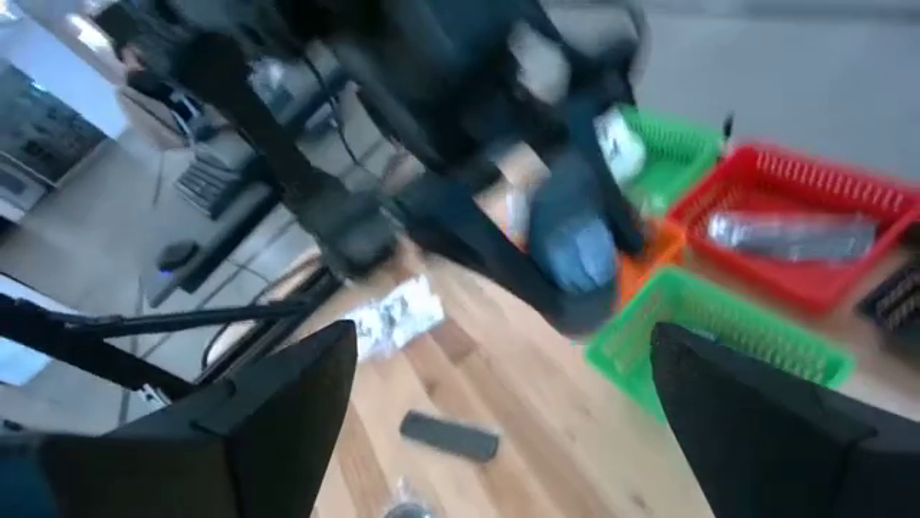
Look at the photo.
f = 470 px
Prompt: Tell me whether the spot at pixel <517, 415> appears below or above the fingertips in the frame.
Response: Below

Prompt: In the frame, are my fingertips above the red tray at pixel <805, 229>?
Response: No

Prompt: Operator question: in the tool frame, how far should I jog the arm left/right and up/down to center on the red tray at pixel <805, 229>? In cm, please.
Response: Right: 29.6 cm and down: 6.3 cm

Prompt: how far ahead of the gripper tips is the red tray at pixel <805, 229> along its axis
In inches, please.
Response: ~11.8 in

